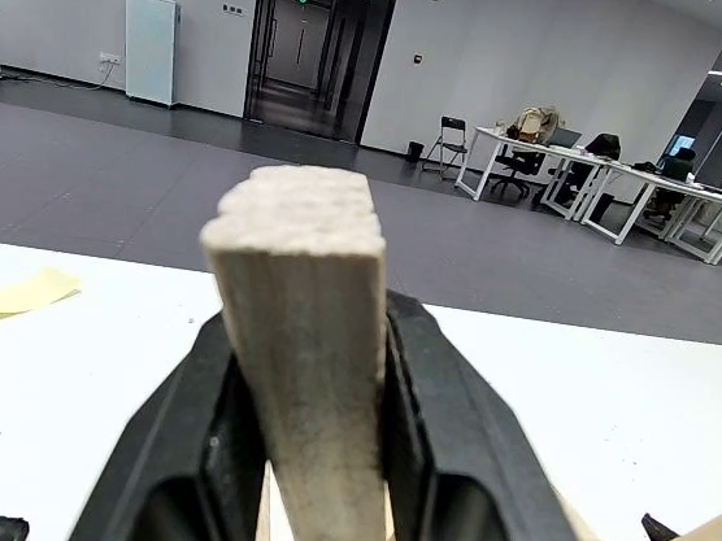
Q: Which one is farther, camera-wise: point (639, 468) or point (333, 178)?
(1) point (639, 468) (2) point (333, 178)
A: 1
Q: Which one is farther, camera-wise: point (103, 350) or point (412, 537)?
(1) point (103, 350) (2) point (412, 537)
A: 1
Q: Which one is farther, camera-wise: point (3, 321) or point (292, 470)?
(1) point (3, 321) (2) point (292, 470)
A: 1
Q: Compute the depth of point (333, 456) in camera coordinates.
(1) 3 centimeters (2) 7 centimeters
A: 2
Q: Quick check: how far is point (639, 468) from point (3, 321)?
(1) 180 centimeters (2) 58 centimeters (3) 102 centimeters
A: 2
